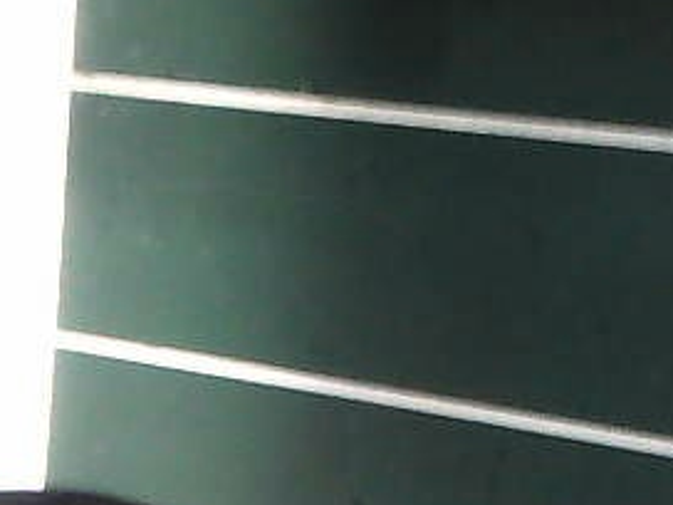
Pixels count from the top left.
**How far from the point at (528, 431) is the point at (327, 399)? I need it in meters. Number only.**
0.057

**In this image, is the point at (97, 313) over 0.4 m away from the camera? True or false?**
False

**how far apart the point at (402, 246) and the point at (97, 313)
I need it in meters. Number only.**
0.096

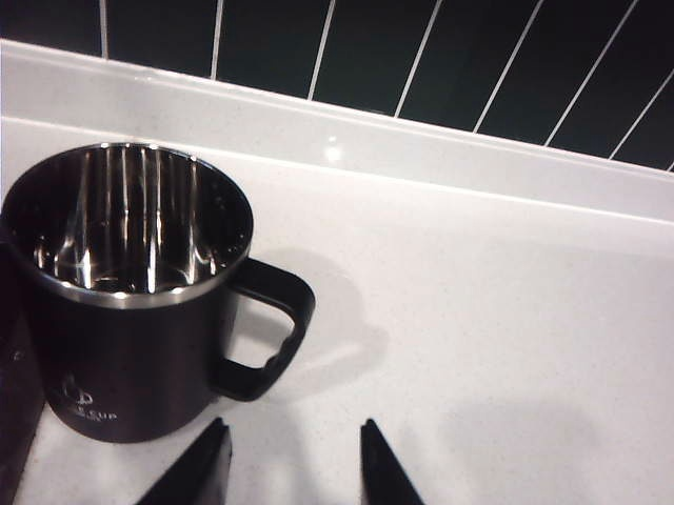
**How far from the point at (590, 364) is the point at (111, 162)? I need it in meters. Number only.**
0.329

**In this image, is the point at (111, 162) over 0.1 m away from the camera? True or false?**
True

**how far apart the point at (582, 449) and the point at (27, 484)
I need it in meters. Number only.**
0.290

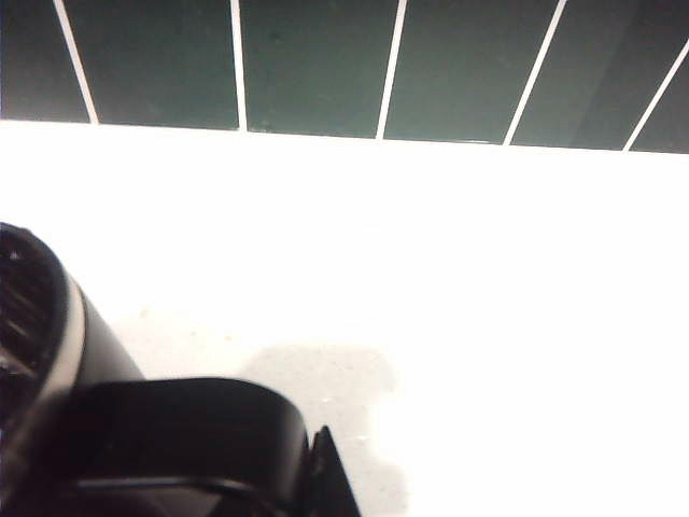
**How far from the point at (613, 49) is the point at (226, 423)? I need it in meters. Number only.**
0.273

**In this image, is the point at (613, 49) over 0.4 m away from the camera? True or false?**
False

**how far apart the point at (164, 467) and the point at (27, 31)
I need it in meters. Number only.**
0.238

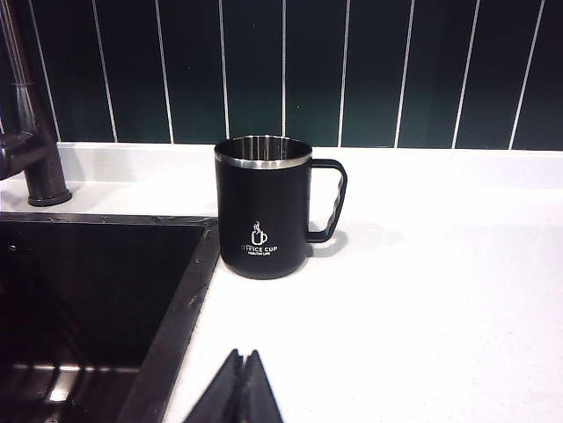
**How far from the point at (251, 256) is the point at (357, 100)? I need it in meters. Number only.**
0.292

**In this image, is the point at (522, 367) over 0.18 m away from the camera? True or false?**
True

**how far apart the point at (62, 337) and the point at (299, 221)
I need it in meters. Number only.**
0.354

